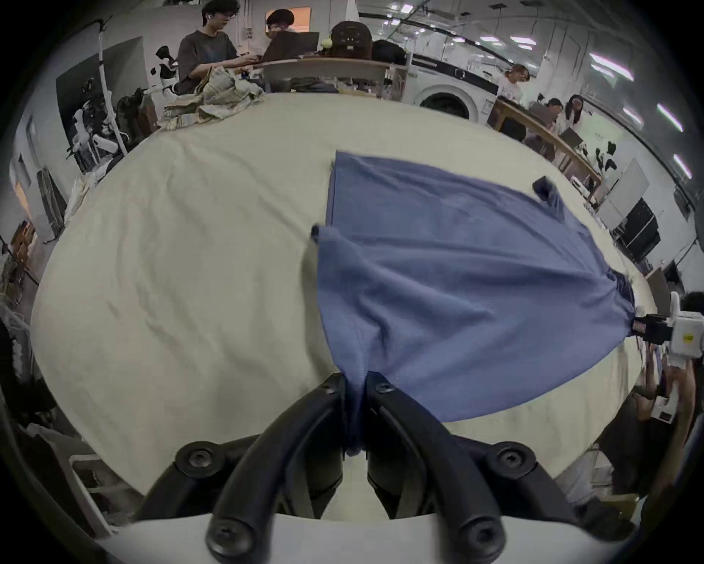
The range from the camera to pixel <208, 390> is 5 inches.
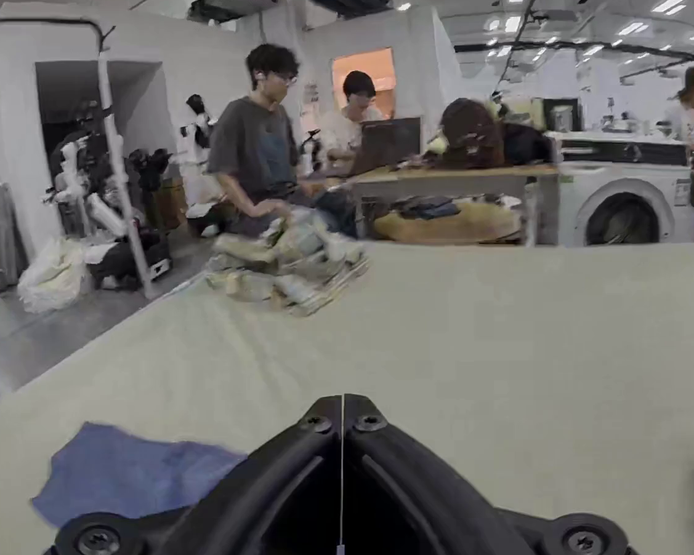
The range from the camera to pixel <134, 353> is 22 inches.
